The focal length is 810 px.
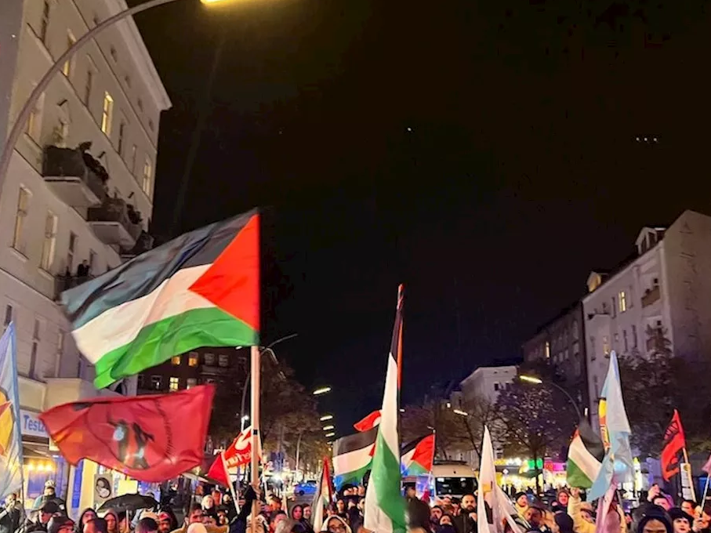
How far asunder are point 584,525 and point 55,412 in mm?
7132

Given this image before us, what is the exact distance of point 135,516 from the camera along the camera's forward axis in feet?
69.4

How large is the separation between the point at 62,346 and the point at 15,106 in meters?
9.60

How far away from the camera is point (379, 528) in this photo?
5.95 m

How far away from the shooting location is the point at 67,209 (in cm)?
2732

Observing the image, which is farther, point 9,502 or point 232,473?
point 232,473

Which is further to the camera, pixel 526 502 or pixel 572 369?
pixel 572 369

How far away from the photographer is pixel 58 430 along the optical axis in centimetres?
781

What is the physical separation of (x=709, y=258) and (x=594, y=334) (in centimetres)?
1617

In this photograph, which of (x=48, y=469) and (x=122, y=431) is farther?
(x=48, y=469)

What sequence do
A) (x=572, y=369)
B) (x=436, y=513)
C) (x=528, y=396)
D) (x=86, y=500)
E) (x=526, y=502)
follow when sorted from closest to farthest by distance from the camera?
(x=436, y=513), (x=526, y=502), (x=86, y=500), (x=528, y=396), (x=572, y=369)

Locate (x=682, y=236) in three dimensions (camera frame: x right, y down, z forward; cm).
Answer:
(2121, -193, 5332)

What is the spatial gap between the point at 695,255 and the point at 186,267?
169ft

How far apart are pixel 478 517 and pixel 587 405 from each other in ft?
210

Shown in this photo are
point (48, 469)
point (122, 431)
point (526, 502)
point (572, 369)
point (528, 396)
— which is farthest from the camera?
point (572, 369)

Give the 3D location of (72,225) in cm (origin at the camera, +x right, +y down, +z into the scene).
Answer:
(-985, -143, 2800)

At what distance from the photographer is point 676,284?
172 ft

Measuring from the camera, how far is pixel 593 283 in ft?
237

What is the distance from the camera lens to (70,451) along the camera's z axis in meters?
7.75

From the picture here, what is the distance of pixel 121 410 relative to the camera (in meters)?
7.76

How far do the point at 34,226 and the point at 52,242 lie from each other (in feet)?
5.82

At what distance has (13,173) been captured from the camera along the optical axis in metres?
22.4

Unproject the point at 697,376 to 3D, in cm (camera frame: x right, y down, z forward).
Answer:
(1977, 640, 4722)
